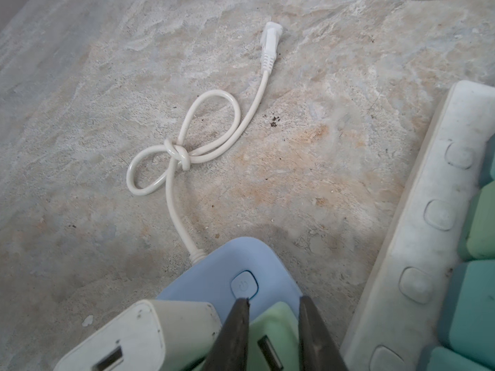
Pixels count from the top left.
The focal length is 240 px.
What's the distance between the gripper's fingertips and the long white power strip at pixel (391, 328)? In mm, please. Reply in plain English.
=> The distance separating the long white power strip at pixel (391, 328) from the fingertips is 73 mm.
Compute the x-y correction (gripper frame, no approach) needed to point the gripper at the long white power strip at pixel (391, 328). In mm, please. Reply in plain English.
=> Aligning the claw with the long white power strip at pixel (391, 328) in the end effector's frame takes 63 mm to the right and 34 mm down.
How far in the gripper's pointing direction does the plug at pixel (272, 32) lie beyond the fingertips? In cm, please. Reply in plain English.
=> The approach depth from the fingertips to the plug at pixel (272, 32) is about 23.3 cm.
